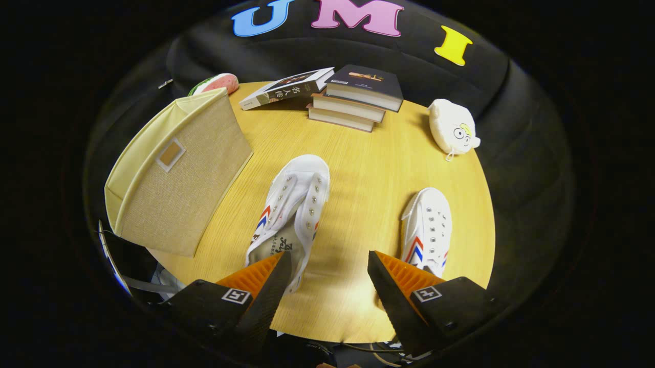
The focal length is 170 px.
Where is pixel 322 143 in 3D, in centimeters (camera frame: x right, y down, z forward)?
(-2.1, -11.6, 35.3)

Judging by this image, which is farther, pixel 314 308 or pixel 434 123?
pixel 434 123

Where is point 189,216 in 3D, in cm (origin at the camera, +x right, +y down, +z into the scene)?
(-22.6, 4.9, 19.2)

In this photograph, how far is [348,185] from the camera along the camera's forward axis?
300 mm

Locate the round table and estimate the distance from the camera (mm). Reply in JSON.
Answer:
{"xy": [358, 168], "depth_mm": 321}

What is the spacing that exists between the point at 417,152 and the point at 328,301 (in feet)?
1.288

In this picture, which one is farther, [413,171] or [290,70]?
[290,70]

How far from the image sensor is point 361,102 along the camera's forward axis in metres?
0.306

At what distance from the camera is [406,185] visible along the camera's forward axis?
30.3 cm

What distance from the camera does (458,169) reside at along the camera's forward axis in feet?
1.094

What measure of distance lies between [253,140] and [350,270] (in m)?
0.373

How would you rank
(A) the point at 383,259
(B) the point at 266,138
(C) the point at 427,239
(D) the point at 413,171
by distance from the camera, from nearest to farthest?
(A) the point at 383,259
(C) the point at 427,239
(D) the point at 413,171
(B) the point at 266,138

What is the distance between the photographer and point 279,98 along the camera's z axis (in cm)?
34.6

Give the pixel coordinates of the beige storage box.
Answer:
[176,171]

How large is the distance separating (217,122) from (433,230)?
36.1cm

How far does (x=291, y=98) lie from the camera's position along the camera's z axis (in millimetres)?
455

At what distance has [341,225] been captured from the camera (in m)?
0.263

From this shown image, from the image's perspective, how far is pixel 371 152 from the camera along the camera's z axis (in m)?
0.345

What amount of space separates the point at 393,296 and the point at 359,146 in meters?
0.331
